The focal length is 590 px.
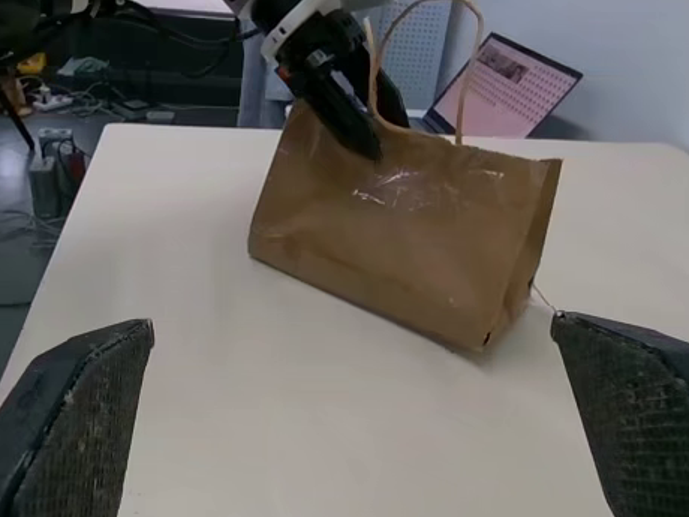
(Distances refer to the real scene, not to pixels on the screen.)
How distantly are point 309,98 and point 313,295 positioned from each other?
138mm

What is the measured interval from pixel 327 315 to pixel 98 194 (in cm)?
25.3

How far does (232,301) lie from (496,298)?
17.5cm

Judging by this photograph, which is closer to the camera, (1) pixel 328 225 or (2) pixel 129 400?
(2) pixel 129 400

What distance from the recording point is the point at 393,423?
334 mm

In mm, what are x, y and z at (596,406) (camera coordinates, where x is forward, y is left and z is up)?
(91, -38, -22)

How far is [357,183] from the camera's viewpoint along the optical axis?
42.5 centimetres

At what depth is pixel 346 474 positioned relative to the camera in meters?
0.298

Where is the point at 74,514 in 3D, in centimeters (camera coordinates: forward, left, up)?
(6.5, 3.2, -3.0)

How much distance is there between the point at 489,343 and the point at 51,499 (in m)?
0.350

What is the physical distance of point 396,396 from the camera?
0.352m

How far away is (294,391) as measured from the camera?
1.124 ft

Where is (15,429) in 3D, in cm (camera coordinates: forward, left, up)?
(6.1, 3.6, -1.9)

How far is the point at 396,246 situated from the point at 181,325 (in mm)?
153

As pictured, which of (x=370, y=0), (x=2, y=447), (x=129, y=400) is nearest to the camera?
(x=2, y=447)

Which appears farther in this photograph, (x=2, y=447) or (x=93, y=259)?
(x=93, y=259)

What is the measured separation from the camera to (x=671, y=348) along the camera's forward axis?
0.080 metres

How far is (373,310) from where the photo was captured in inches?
16.64

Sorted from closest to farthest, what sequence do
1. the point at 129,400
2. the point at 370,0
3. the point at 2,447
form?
the point at 2,447
the point at 129,400
the point at 370,0

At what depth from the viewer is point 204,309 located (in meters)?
0.395

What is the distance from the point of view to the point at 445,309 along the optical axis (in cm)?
39.1

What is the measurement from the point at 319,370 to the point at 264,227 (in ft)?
0.438
